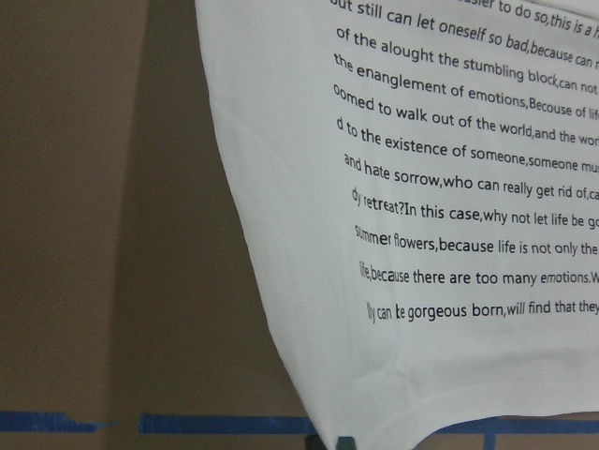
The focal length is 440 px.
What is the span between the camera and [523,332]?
0.274 meters

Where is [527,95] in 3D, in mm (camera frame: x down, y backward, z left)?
(-86, -283, -148)

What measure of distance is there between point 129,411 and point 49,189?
12.6cm

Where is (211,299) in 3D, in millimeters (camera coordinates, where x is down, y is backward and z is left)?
(41, -249, 51)

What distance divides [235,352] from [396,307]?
95 mm

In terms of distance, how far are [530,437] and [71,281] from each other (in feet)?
0.974

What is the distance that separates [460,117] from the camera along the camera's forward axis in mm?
266

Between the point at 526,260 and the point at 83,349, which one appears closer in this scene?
the point at 83,349

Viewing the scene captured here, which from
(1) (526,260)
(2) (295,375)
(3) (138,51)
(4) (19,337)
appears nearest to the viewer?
(2) (295,375)

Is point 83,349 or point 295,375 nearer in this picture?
point 295,375

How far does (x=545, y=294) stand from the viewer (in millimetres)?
280

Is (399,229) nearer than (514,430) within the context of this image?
Yes

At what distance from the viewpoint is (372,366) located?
227mm

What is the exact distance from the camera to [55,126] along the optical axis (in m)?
0.233

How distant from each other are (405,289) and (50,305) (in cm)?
19.1

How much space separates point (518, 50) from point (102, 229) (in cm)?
27.9

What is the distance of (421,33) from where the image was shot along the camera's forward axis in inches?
10.32

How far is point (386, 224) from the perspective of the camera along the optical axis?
0.242 metres

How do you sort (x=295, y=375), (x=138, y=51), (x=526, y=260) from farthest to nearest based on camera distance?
(x=526, y=260), (x=138, y=51), (x=295, y=375)

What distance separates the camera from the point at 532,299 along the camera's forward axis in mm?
277

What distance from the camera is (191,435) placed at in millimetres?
243

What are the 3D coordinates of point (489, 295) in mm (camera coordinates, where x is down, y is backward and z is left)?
(42, -266, -116)

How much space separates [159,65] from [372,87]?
12.3cm
